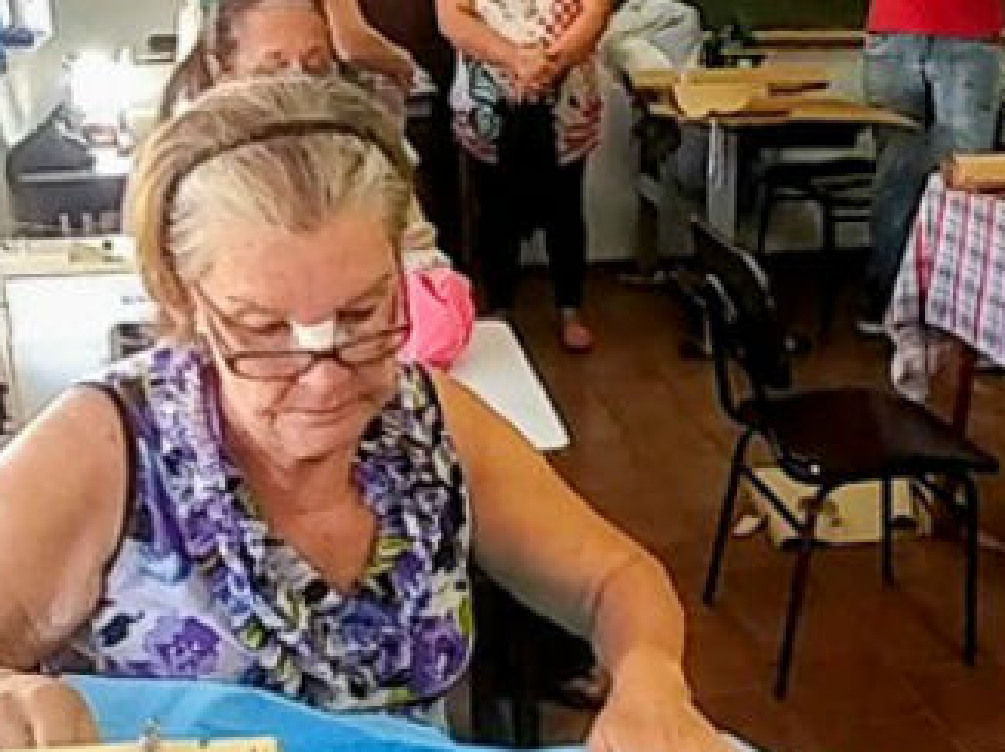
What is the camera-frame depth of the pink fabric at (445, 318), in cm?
222.9
